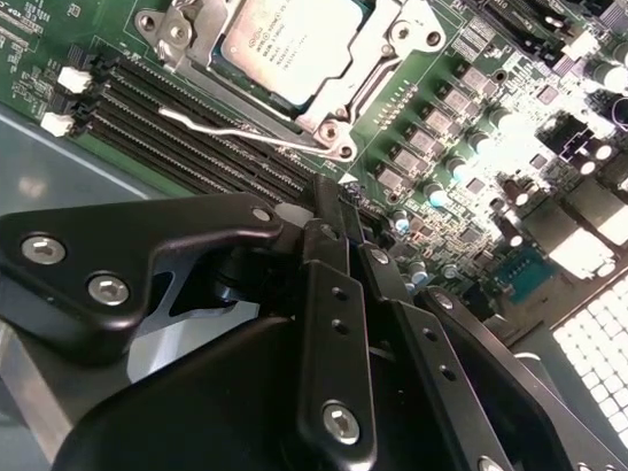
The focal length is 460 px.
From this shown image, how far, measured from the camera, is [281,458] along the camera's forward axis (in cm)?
6.2

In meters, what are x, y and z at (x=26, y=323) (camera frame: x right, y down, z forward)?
(-0.043, 0.013, 0.067)

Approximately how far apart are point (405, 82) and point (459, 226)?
76mm

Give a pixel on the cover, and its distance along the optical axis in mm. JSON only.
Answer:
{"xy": [208, 16], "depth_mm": 162}

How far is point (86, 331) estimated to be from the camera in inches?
2.54

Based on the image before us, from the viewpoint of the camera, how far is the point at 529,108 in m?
0.190

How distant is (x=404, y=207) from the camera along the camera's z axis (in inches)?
8.43

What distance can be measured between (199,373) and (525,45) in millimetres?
168

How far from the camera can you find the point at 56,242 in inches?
2.90

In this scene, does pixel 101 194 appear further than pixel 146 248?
Yes

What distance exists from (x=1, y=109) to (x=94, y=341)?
166 mm

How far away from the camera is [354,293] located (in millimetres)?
97

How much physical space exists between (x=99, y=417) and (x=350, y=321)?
0.047 meters

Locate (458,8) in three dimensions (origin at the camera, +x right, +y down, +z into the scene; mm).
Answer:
(54, -84, 169)

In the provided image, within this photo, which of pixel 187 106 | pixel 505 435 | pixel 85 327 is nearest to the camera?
pixel 85 327

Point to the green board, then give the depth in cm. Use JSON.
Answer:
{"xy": [77, 24], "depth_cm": 16.8}

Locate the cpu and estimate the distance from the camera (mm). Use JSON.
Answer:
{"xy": [293, 22], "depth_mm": 163}

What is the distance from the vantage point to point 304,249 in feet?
0.369

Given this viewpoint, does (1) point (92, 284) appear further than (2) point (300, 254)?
No

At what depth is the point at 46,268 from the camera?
0.068 metres

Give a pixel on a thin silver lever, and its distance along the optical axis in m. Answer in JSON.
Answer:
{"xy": [243, 133], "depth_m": 0.170}
